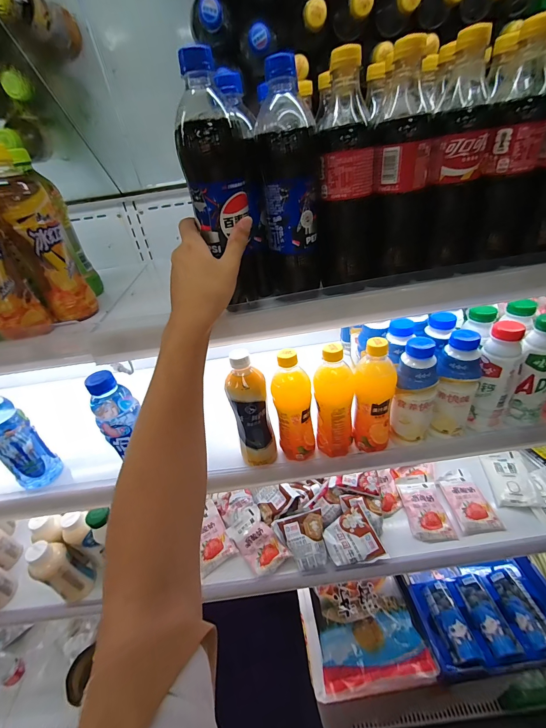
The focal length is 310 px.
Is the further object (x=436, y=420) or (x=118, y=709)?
(x=436, y=420)

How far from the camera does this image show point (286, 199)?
0.344 m

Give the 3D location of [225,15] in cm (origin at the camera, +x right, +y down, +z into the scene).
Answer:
(-6.8, -50.1, 45.5)

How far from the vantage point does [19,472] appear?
0.527 m

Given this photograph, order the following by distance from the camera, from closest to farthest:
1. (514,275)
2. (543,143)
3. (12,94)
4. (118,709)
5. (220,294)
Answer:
(118,709) → (220,294) → (543,143) → (514,275) → (12,94)

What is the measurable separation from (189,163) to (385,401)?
396 mm

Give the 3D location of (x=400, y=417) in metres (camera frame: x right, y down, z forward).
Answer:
(0.209, 0.087, 0.503)

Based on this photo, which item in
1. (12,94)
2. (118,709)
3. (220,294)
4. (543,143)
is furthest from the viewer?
(12,94)

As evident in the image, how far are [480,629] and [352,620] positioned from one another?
0.809ft

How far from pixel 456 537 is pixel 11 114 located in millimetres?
1146

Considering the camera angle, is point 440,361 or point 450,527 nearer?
point 440,361

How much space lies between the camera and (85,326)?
1.360 feet

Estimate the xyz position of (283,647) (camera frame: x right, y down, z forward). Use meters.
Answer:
(0.027, 0.753, 0.804)

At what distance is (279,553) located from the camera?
65.3 cm

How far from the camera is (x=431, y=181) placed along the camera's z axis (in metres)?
0.355

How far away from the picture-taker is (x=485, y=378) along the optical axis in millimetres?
482

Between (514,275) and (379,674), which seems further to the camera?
(379,674)

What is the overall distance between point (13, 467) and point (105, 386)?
23.9cm

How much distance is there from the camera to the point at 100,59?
60.1 centimetres

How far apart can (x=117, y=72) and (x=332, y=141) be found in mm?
569

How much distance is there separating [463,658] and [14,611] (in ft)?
3.041

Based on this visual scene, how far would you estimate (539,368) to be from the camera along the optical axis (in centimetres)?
47.3

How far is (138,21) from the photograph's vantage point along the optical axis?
576 mm
